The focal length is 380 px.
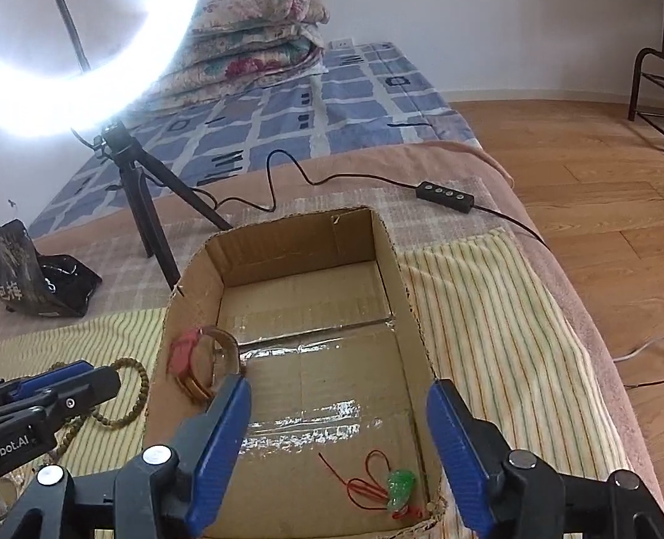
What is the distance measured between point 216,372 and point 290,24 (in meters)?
0.964

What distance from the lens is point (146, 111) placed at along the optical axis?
40.14 inches

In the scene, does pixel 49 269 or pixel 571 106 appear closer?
pixel 49 269

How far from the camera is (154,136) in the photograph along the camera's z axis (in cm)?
90.6

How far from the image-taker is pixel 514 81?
1439mm

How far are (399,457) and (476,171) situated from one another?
38.6cm

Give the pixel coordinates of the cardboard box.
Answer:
(397, 255)

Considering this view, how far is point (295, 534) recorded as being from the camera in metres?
0.193

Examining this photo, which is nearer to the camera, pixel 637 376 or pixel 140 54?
pixel 140 54

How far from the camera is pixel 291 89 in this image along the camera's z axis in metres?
0.938

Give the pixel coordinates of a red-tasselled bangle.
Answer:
[202,360]

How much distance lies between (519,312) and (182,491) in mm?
287

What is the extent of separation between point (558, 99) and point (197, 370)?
6.177ft

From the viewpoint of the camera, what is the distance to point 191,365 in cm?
26.2

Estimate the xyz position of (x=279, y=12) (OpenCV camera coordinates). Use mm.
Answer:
(-141, -684, 836)

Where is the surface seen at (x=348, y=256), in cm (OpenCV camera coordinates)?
(1.5, -1.2, 35.6)

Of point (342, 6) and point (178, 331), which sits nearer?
point (178, 331)

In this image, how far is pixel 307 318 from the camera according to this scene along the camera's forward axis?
0.321 m

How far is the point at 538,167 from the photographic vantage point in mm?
1039
